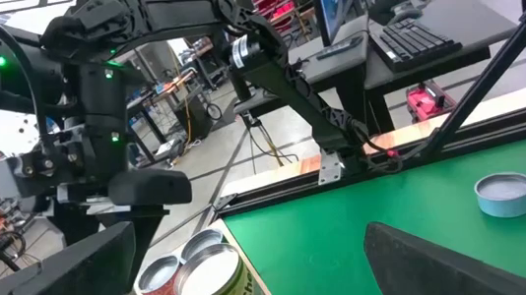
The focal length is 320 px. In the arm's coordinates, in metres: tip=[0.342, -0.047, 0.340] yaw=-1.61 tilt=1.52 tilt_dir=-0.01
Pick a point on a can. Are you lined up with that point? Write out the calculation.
Can: pixel (216, 288)
Going straight down, the gripper lands: below the image
Gap right in the image ≈ -0.069 m
Gap up in the image ≈ 0.109 m
Image right, in the arm's axes = (cos(yaw), sin(yaw)) = (cos(-1.61), sin(-1.61)) = (-0.039, -0.999)
Image up, in the arm's axes = (-sin(yaw), cos(yaw)) = (0.999, -0.039)
Move = gap right * image right + gap up * image up = -0.069 * (-0.039, -0.999) + 0.109 * (0.999, -0.039) = (0.112, 0.065) m
Target = tip + move = (0.342, -0.047) + (0.112, 0.065) = (0.454, 0.018) m
Distance to move = sqrt(0.112^2 + 0.065^2) = 0.129 m
Lined up (within 0.02 m)? 0.129 >= 0.02, so no
